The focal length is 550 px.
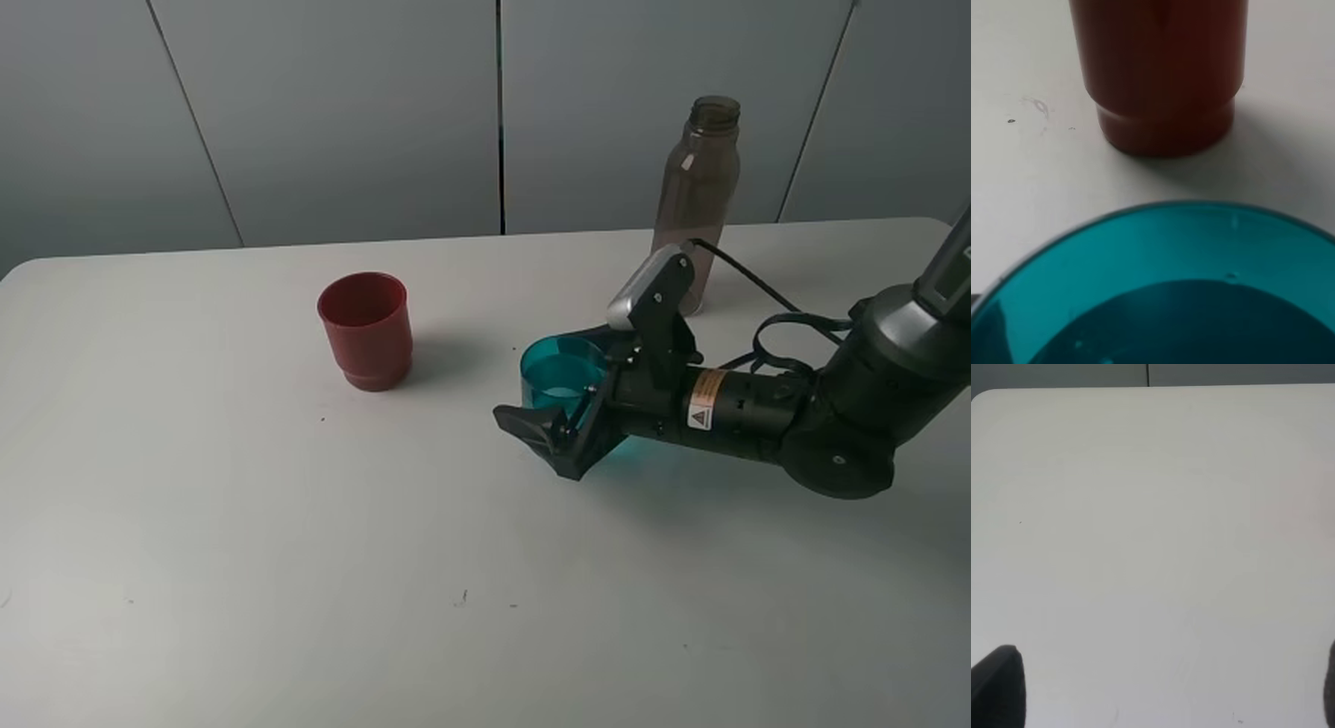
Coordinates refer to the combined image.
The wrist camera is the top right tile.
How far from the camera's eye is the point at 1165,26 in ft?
0.68

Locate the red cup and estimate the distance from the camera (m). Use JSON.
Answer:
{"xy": [1156, 43], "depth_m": 0.213}

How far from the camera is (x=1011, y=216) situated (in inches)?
9.41

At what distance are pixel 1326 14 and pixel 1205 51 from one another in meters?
0.18

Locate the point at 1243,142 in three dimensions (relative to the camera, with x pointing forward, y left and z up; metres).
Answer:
(0.268, -0.044, 0.020)

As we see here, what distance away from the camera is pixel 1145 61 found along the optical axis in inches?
8.62

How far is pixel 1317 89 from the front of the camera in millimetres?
296

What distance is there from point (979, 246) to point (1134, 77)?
9.1cm

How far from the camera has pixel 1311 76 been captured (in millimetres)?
307

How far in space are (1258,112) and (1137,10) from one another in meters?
0.11

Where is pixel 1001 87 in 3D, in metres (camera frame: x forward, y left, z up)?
(0.315, 0.084, 0.052)

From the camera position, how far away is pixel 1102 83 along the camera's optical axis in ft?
0.77

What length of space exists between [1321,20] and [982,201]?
24.3 cm

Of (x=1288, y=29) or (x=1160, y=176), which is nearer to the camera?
(x=1160, y=176)

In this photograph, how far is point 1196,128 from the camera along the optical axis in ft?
0.83

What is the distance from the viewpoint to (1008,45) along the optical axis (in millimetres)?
350

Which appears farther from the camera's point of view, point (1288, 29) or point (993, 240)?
point (1288, 29)
